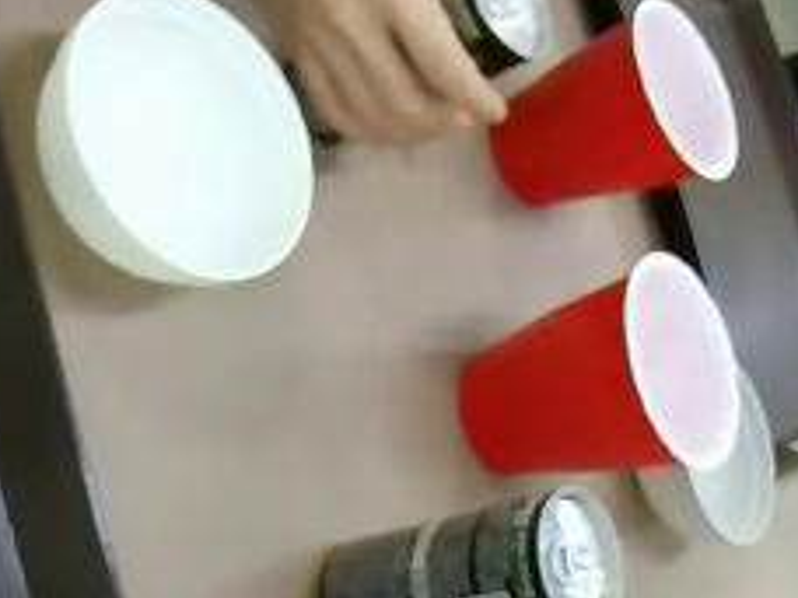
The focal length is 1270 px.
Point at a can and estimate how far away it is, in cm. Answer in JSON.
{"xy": [533, 564], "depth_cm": 42.3}
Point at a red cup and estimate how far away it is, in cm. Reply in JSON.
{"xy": [635, 117], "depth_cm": 59.5}
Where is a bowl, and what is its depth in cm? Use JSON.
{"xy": [176, 145], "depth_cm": 43.2}
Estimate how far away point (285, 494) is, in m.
0.51
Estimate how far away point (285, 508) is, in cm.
50.4
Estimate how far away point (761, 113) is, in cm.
97.3
